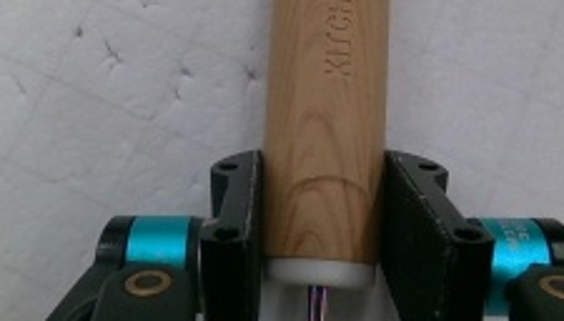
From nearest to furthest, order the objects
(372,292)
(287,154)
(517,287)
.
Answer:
(517,287), (287,154), (372,292)

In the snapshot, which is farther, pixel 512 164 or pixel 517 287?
pixel 512 164

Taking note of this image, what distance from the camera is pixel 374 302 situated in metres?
0.111

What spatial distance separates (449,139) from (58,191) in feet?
0.273

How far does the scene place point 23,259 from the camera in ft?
0.358

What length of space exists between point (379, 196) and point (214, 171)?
2.8 centimetres

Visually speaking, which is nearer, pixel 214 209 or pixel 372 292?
pixel 214 209

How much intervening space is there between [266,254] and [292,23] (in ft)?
0.127

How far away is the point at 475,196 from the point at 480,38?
36 millimetres

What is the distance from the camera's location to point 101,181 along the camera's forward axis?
0.113m

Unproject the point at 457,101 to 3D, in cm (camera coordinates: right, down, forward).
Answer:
(3.8, -1.3, 11.9)

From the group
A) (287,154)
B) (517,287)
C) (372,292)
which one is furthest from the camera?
(372,292)

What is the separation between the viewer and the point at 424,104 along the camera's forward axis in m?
0.119

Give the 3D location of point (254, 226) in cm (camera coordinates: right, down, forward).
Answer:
(-0.4, 1.0, 7.9)

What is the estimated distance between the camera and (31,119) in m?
0.115

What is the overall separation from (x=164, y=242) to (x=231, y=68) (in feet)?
0.183

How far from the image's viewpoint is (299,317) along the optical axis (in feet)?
0.353

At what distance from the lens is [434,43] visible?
0.122 metres

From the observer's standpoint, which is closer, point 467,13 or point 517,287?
point 517,287

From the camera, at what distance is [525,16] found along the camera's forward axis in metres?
0.124

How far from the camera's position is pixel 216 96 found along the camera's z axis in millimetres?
117

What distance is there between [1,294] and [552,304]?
0.325ft

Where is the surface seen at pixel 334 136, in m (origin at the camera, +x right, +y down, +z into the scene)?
(0.008, -0.004, 0.088)
